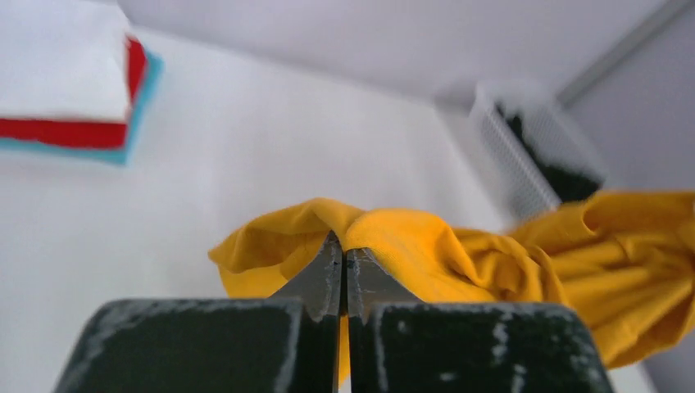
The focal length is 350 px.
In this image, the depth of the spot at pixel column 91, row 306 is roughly 37 cm.
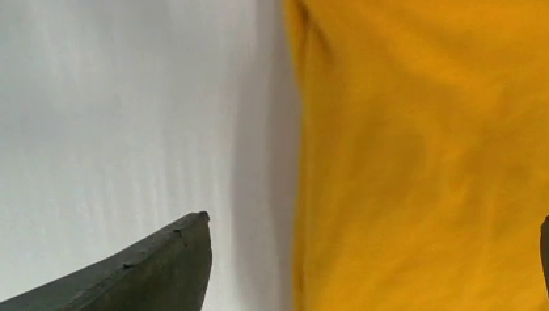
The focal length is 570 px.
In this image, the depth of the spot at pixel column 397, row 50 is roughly 18 cm.
